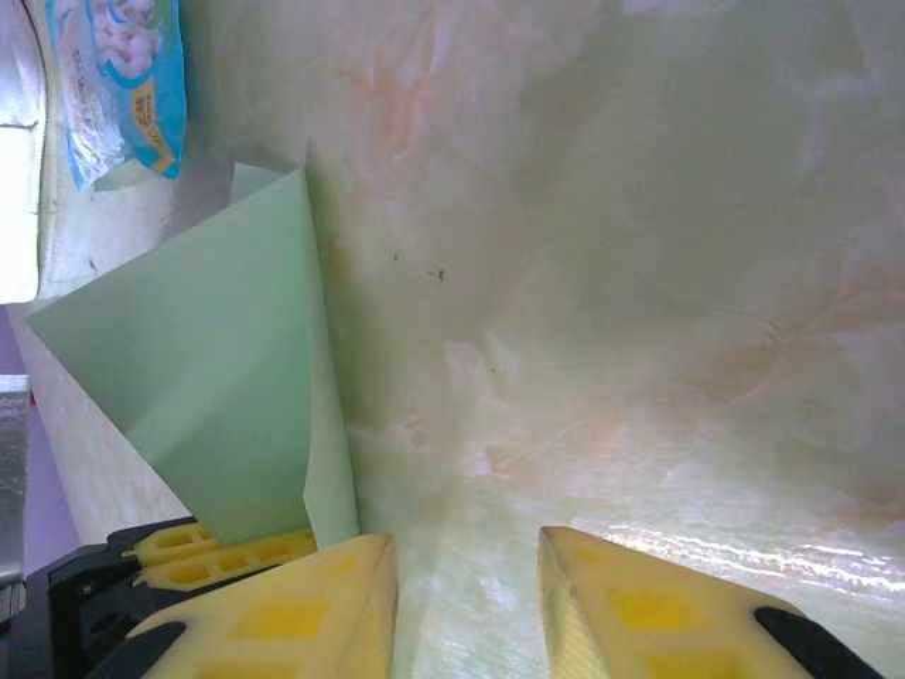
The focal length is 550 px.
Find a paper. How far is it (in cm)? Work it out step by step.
Pixel: (195, 345)
Edges: (163, 245), (355, 516)
Size in pixels = √((355 - 163)² + (516 - 245)²) = 332 px
Physical size ≈ 10.6 cm
Distance from the camera = focal length · physical size / size in pixels = 550 · 10.6 / 332 = 17.6 cm
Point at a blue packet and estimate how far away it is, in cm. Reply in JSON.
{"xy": [118, 48], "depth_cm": 19.4}
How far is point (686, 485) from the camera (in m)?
0.11
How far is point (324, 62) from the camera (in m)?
0.15
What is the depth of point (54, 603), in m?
0.14
